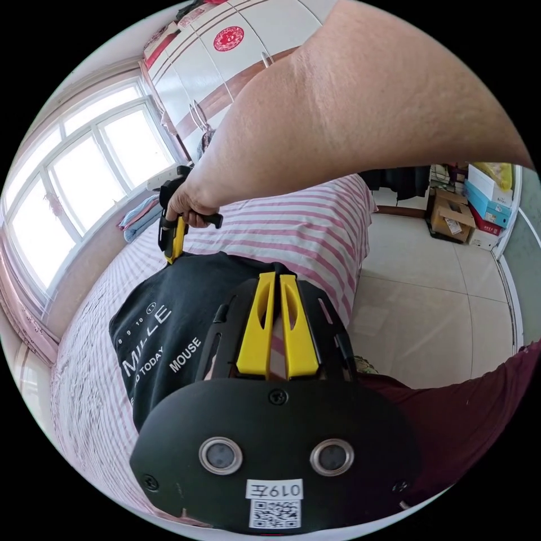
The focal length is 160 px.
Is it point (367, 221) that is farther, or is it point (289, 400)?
point (367, 221)

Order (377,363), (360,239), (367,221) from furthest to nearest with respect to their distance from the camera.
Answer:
(377,363)
(367,221)
(360,239)

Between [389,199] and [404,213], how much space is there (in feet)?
0.89

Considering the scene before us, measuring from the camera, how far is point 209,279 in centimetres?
34.2

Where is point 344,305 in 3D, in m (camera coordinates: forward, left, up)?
(0.415, -0.201, -0.089)

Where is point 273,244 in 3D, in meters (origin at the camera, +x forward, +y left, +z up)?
(0.426, -0.001, 0.081)

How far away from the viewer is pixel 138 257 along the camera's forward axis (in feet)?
3.14

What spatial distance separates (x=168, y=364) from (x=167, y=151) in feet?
13.54

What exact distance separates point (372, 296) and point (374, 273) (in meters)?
0.25

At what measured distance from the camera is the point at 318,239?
397mm

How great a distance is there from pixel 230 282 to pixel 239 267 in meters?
0.04

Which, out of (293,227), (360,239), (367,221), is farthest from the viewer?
(367,221)

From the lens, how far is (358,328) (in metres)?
1.02

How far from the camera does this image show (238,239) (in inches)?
19.97

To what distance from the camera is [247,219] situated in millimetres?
570

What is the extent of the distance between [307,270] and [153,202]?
2.46 m

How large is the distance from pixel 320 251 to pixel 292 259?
72 mm

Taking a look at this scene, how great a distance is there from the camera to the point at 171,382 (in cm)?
20.0

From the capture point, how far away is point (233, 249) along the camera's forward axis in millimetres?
483

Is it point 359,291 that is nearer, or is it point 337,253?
point 337,253

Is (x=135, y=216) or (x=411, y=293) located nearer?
(x=411, y=293)

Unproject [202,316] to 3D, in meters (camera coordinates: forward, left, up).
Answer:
(0.280, 0.136, -0.082)

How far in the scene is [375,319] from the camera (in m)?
1.01
